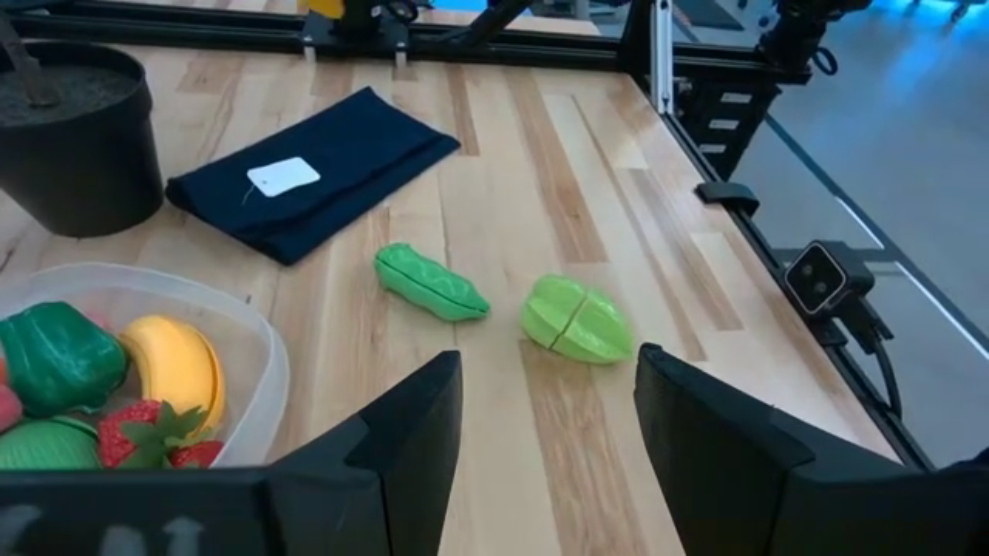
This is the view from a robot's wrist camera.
If you counted objects on each side of the photo's vertical midline, which side's count, left or right, would include the banana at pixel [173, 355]?
[A] right
[B] left
B
Along the image's horizontal, which way should someone push the light green toy pepper at pixel [575, 323] to move it toward the banana, left or right?
[A] left
[B] right
A
